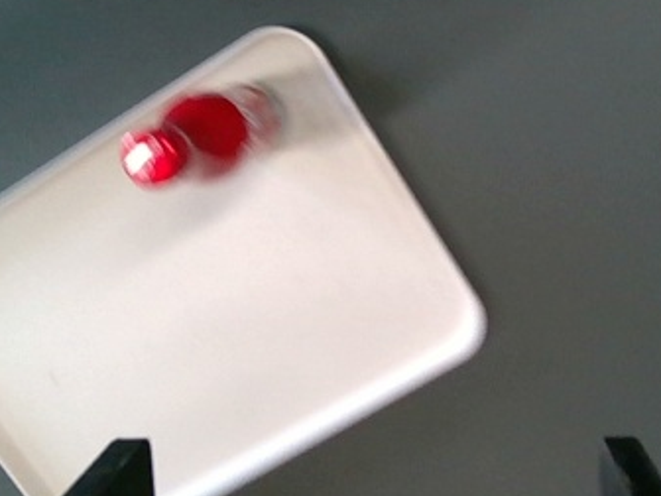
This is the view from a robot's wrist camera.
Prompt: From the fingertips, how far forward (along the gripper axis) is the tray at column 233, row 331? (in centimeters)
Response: 37.7 centimeters

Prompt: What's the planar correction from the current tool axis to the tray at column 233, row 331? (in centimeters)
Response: left 12.3 centimeters, then down 9.6 centimeters

